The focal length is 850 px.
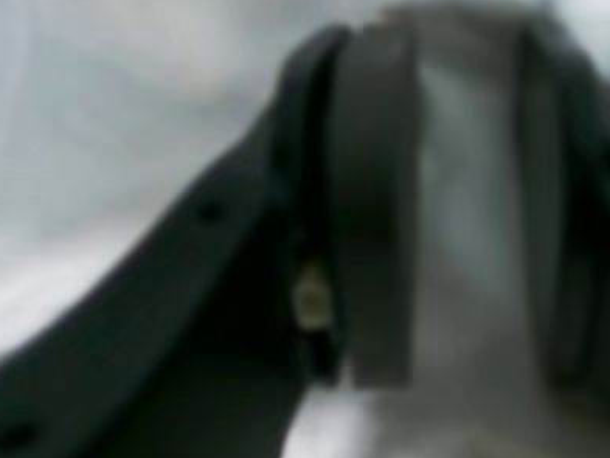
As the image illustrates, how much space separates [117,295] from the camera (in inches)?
3.01

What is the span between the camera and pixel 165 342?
0.071m

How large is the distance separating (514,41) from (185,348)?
60mm

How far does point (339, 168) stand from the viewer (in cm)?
9.0

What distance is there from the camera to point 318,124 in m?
0.095

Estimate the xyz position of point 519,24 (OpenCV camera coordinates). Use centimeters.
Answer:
(2.8, -2.6, 10.5)

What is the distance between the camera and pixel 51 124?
0.136m

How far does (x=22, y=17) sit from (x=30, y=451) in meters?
0.091

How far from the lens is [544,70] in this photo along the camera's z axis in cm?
9.5

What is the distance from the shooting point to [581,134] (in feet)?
0.285

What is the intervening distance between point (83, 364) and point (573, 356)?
0.054 meters

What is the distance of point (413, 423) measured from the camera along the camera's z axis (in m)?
0.115

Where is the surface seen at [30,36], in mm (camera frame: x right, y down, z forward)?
(-40, -30, 136)

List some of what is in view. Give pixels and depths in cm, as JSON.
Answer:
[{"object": "fabric", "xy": [463, 225], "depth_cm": 11.0}]
